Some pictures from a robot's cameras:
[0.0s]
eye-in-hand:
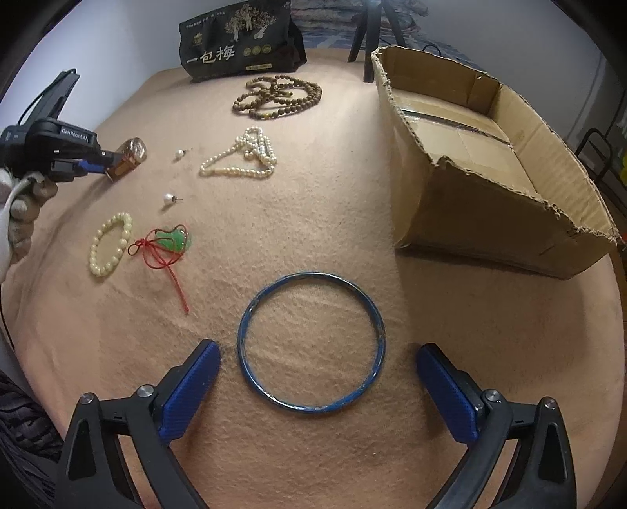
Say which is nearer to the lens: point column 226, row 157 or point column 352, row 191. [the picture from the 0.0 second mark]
point column 352, row 191

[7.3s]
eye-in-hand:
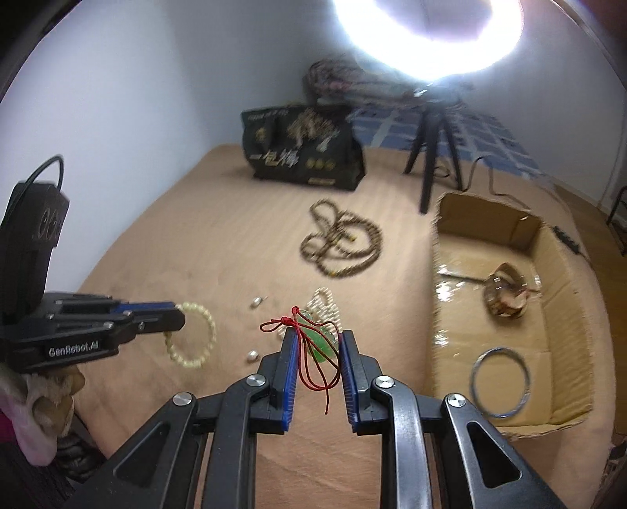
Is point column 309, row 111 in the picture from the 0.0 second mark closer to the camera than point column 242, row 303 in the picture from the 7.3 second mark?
yep

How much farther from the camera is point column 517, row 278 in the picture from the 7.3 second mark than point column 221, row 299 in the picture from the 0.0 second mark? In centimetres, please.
8.2 cm

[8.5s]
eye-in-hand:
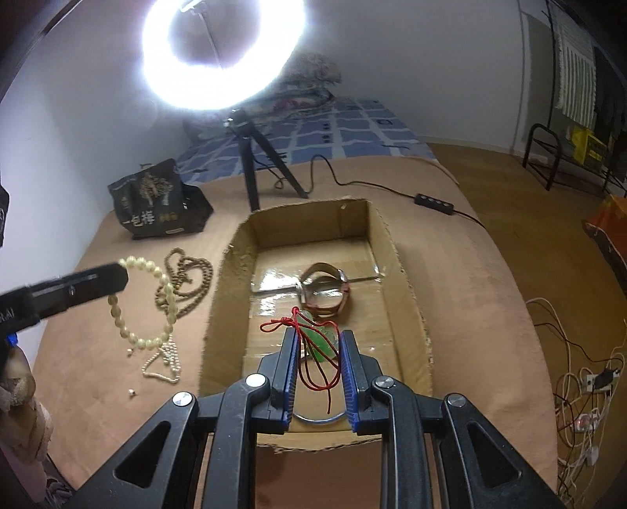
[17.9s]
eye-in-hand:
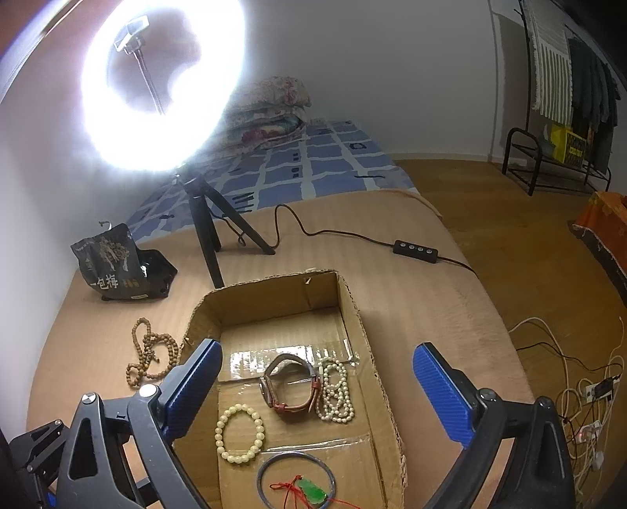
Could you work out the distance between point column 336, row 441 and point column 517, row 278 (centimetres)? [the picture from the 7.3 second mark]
25.1 cm

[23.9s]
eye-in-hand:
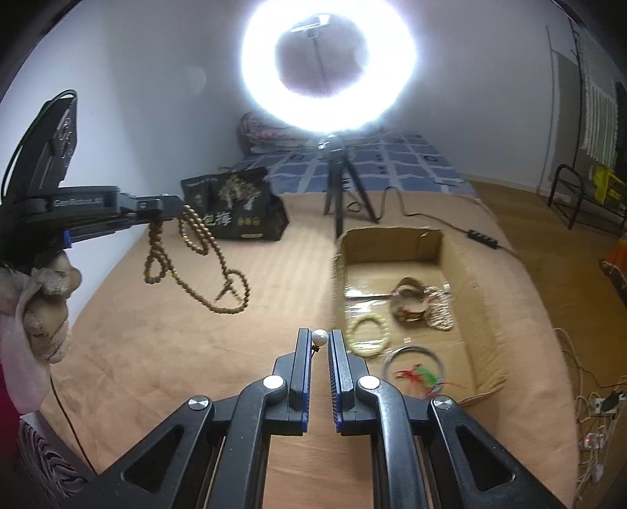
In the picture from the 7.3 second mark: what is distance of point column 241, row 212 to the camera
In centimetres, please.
38.2 cm

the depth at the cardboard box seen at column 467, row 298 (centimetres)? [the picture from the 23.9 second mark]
26.1 cm

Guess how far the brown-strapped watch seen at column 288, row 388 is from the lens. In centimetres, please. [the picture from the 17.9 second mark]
22.2 cm

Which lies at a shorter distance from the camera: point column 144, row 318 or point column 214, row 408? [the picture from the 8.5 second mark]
point column 214, row 408

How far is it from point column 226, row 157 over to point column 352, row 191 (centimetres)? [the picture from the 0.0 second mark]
10.9 cm

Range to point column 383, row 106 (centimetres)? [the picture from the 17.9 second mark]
118.9 cm

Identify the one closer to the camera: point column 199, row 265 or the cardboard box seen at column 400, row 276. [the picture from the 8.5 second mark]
the cardboard box seen at column 400, row 276

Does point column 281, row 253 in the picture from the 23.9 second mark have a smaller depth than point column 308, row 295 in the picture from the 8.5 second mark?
nope

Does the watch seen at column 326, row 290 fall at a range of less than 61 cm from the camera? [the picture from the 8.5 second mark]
yep

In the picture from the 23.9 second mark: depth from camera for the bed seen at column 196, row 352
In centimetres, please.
29.3 cm

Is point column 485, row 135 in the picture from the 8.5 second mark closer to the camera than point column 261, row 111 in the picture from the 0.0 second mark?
nope

